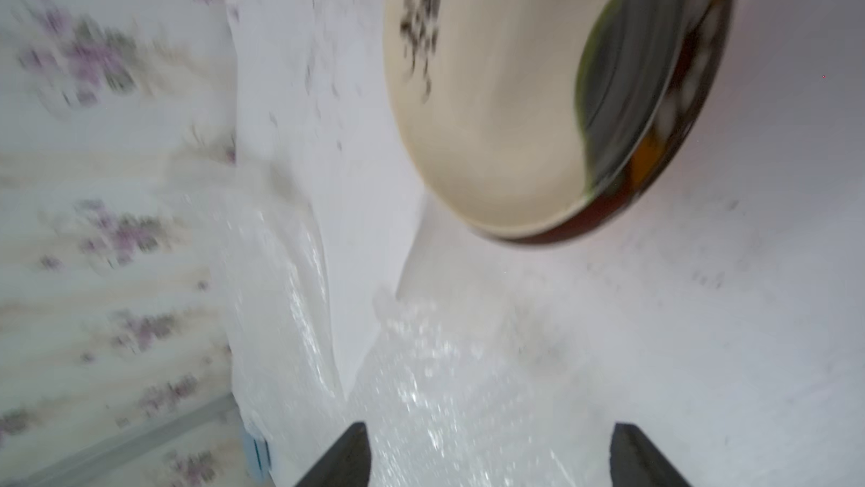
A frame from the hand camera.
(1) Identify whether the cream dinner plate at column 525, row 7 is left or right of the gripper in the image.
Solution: right
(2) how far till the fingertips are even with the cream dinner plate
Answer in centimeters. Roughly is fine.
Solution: 12cm
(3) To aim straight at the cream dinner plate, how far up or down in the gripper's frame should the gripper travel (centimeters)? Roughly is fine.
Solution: up by 10cm
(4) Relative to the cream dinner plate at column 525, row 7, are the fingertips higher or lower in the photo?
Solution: lower
